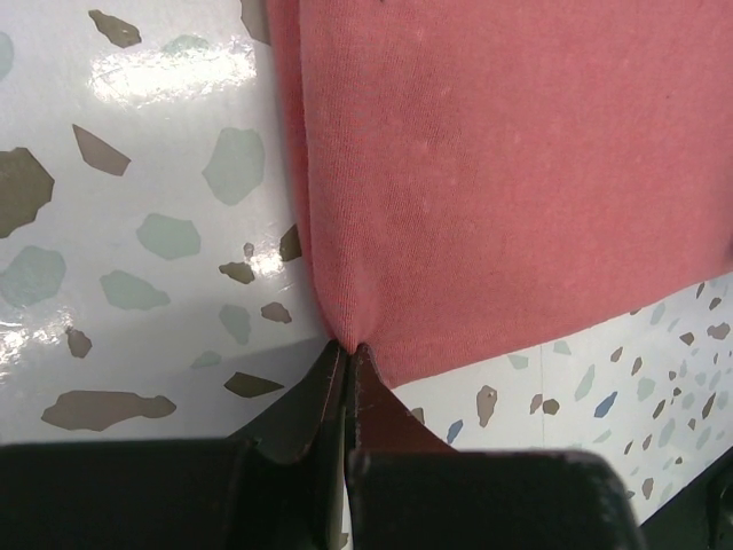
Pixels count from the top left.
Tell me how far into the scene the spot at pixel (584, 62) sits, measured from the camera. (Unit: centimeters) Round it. Maybe 16 centimeters.
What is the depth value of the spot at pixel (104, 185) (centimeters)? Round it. The camera is 11 centimeters from the spot at pixel (104, 185).
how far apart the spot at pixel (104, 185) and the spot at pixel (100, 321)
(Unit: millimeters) Straight line: 35 millimeters.
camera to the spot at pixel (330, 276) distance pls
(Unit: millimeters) Maybe 135 millimeters.
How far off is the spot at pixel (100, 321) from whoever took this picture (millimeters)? 115 millimeters.
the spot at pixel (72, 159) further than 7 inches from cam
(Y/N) N
